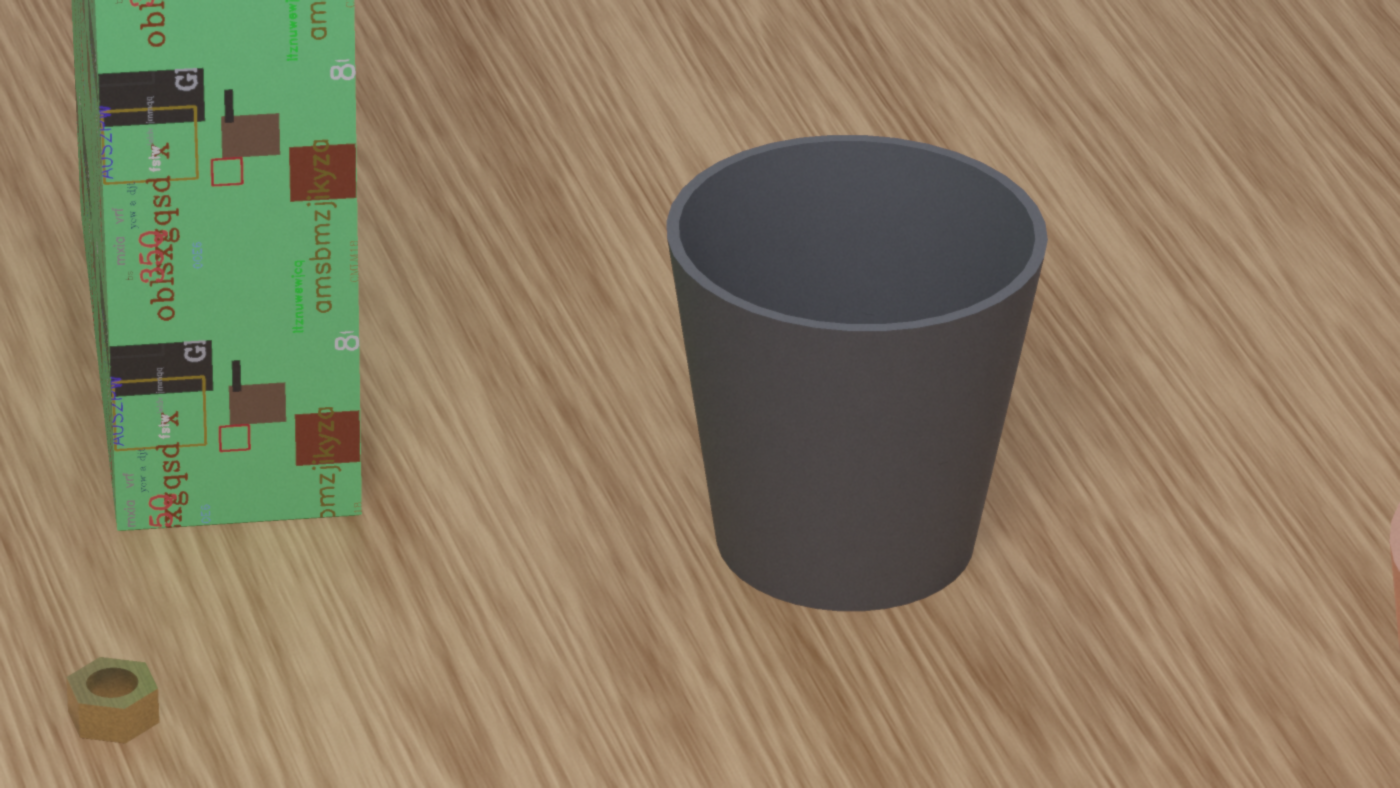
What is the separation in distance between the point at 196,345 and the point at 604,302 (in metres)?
0.156

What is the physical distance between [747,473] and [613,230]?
18.1 cm

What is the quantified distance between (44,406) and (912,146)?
235 mm

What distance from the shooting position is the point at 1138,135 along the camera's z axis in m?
1.631

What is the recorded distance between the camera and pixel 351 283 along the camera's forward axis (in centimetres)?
142.7

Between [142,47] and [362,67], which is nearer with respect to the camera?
[142,47]

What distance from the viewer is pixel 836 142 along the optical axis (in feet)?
4.752

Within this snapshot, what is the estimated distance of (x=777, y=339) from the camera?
138.2 cm

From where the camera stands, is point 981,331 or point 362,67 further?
point 362,67

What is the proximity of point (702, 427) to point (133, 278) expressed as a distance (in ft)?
0.464

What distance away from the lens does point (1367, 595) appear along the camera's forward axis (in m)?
1.443

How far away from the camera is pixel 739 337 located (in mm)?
1389

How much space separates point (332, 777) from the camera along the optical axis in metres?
1.372

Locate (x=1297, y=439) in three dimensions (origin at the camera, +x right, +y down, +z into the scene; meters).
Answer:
(0.152, 0.012, 1.502)

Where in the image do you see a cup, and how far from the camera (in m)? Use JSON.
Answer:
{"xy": [852, 411], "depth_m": 1.391}

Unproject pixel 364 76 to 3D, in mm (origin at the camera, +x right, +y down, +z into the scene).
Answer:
(-94, -89, 1650)

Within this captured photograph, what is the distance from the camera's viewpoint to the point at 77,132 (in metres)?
1.568
